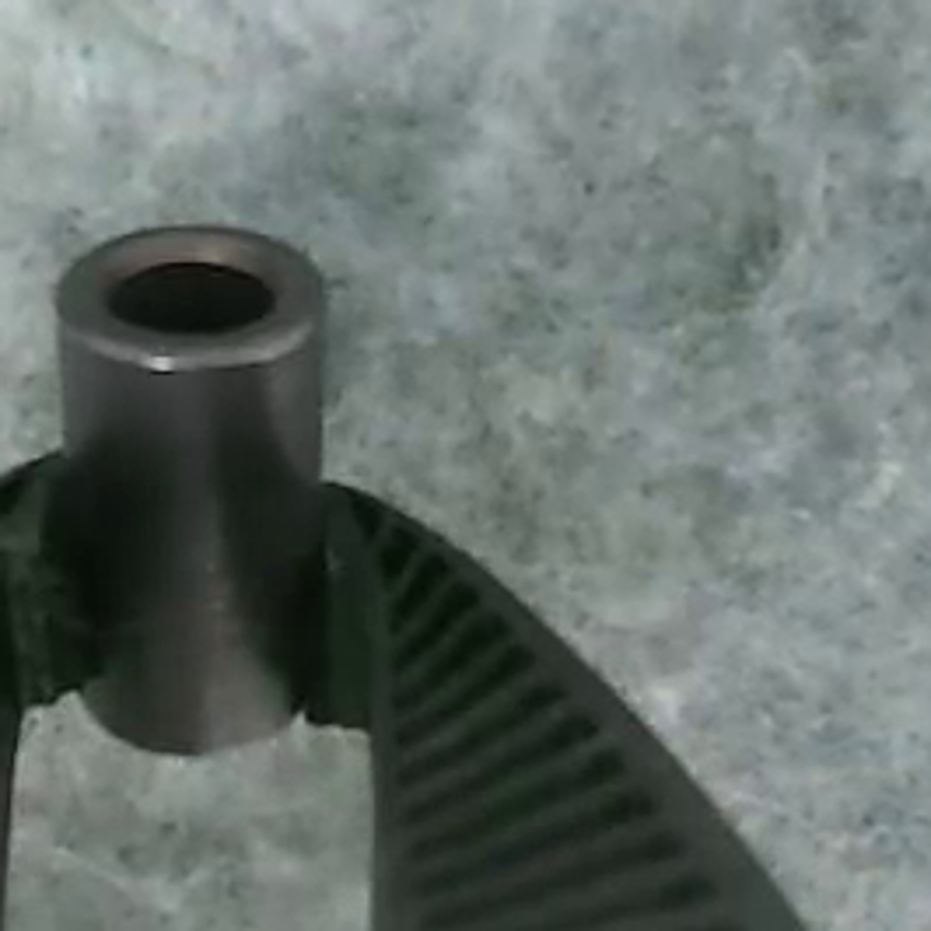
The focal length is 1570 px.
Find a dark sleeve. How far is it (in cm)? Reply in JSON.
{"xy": [187, 435], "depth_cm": 10.6}
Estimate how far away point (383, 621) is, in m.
0.109
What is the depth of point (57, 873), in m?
0.141
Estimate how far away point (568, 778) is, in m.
0.093
